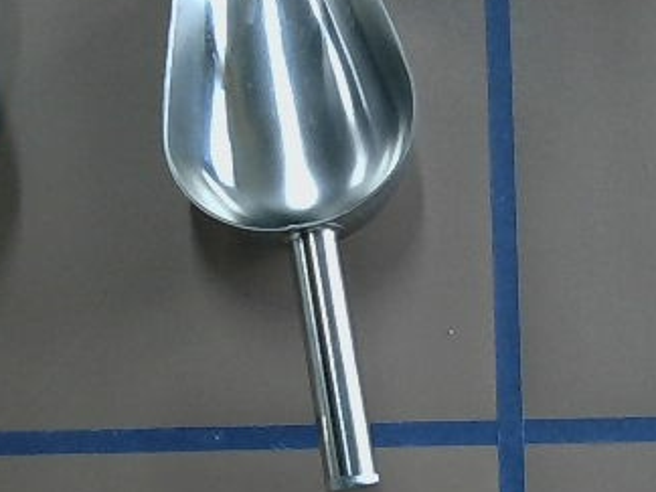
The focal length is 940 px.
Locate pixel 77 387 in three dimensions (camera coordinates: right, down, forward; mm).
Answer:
(-104, 59, 390)

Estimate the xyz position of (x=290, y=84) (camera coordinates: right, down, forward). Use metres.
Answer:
(-0.014, -0.063, 0.377)

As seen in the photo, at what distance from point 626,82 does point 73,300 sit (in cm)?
24.5

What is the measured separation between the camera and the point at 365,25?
1.228 feet

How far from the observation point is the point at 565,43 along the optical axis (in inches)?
15.38

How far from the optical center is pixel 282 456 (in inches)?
14.68

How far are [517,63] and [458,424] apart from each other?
150 mm

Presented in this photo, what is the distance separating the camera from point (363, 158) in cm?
36.3

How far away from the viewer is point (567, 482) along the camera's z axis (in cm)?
35.6

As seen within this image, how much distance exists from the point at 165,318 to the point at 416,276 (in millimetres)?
105

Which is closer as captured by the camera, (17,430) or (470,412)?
(470,412)

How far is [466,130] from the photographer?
1.276 ft

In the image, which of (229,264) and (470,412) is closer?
(470,412)

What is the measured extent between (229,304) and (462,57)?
14.0 cm

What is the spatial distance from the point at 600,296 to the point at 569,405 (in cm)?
4.5

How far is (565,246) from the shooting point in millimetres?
374

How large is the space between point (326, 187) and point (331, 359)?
0.071 meters

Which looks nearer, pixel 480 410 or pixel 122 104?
pixel 480 410

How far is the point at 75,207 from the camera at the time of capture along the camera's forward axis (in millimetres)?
405

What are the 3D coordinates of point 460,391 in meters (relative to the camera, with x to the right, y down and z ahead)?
(0.053, 0.058, 0.368)

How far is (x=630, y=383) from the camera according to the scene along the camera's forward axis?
1.181ft
